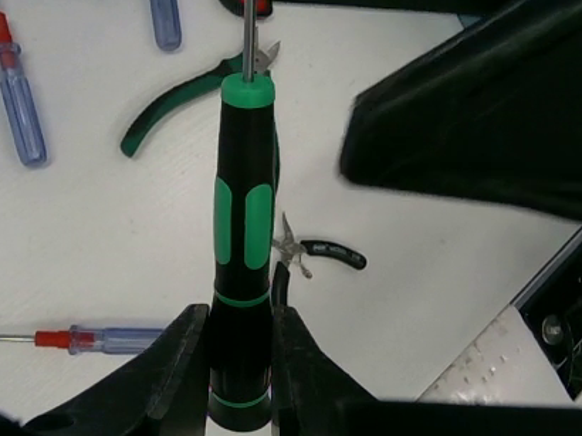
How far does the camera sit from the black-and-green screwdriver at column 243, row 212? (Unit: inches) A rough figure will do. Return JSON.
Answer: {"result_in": 4}
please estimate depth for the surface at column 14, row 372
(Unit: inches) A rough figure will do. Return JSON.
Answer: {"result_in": 14}
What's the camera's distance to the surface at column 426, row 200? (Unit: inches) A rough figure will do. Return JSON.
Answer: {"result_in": 20}
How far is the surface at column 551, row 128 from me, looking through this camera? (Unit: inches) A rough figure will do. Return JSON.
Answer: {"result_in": 3}
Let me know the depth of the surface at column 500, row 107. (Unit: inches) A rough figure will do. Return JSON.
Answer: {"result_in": 3}
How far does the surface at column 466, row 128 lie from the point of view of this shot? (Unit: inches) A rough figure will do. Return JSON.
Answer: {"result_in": 3}
